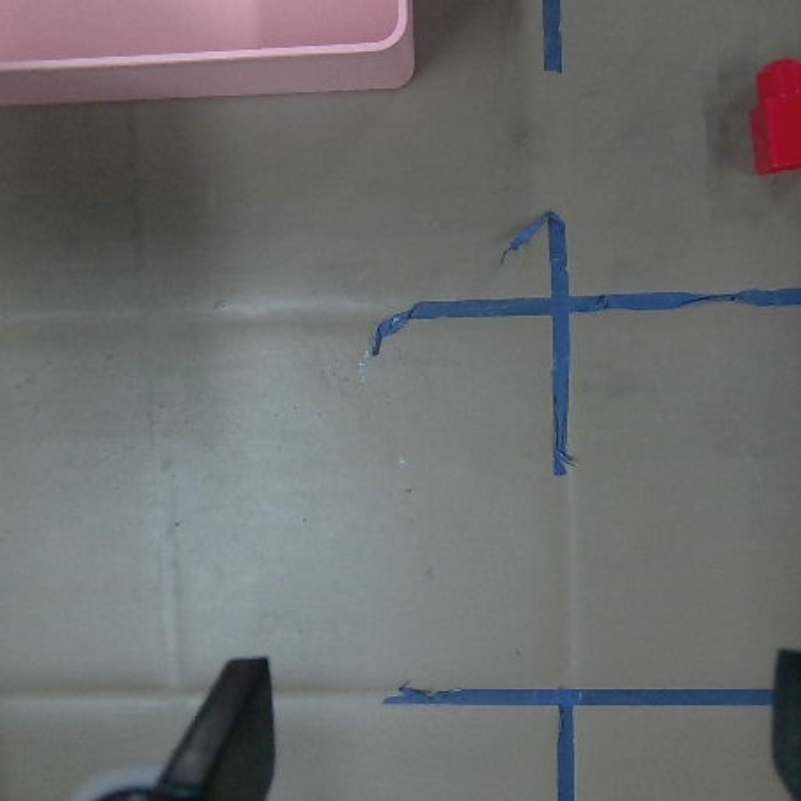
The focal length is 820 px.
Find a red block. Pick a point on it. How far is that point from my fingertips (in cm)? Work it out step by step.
Where the fingertips would meet: at (517, 672), depth ≈ 16.0 cm
Red block: at (785, 114), depth ≈ 43.9 cm
Ahead = object depth - fingertip depth = 43.9 - 16.0 = 27.9 cm
Right of the fingertips ≈ 16.3 cm
Down from the fingertips ≈ -19.7 cm
Distance = √(ahead² + right² + down²) = √(27.9² + 16.3² + (-19.7)²) = 37.8 cm
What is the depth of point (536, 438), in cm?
49.4
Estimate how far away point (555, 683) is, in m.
0.506
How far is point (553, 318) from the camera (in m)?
0.487
